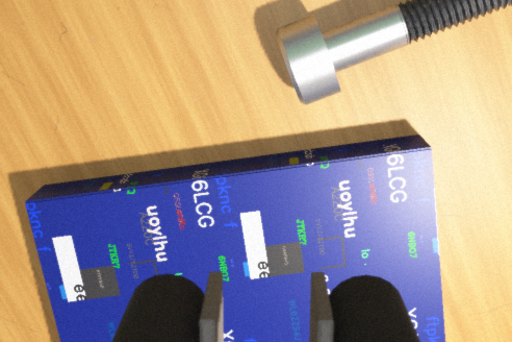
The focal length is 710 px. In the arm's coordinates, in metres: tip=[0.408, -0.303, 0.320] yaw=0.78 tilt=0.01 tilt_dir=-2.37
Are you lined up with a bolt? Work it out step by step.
Bolt: at (387, 29)
Going straight down, the gripper lands at: (273, 99)
Offset right in the image ≈ 0.051 m
Offset up in the image ≈ 0.037 m
Image right, in the arm's axes = (cos(yaw), sin(yaw)) = (cos(0.78), sin(0.78)) = (0.711, 0.703)
Image up, in the arm's axes = (-sin(yaw), cos(yaw)) = (-0.703, 0.711)
Move = offset right × image right + offset up × image up = 0.051 × (0.711, 0.703) + 0.037 × (-0.703, 0.711) = (0.010, 0.062) m
New position = tip + move = (0.408, -0.303) + (0.010, 0.062) = (0.418, -0.241) m
Distance to move = √(0.010² + 0.062²) = 0.063 m
Lined up (within 0.02 m)? 0.063 ≥ 0.02, so no
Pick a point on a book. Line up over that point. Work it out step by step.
Book: at (255, 251)
Going straight down, the gripper lands at: (273, 99)
Offset right in the image ≈ -0.008 m
Offset up in the image ≈ -0.071 m
Image right, in the arm's axes = (cos(yaw), sin(yaw)) = (cos(0.78), sin(0.78)) = (0.711, 0.703)
Image up, in the arm's axes = (-sin(yaw), cos(yaw)) = (-0.703, 0.711)
Move = offset right × image right + offset up × image up = -0.008 × (0.711, 0.703) + (-0.071) × (-0.703, 0.711) = (0.044, -0.056) m
New position = tip + move = (0.408, -0.303) + (0.044, -0.056) = (0.452, -0.359) m
Distance to move = √(0.044² + (-0.056)²) = 0.071 m
Lined up before moving (within 0.02 m)? 0.071 ≥ 0.02, so no
